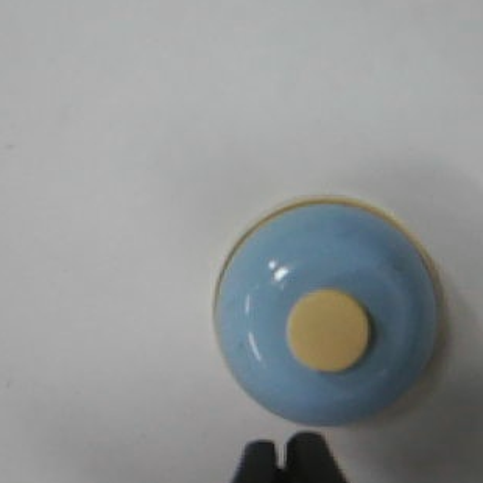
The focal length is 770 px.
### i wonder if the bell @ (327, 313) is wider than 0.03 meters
yes

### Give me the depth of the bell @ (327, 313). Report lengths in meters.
0.184

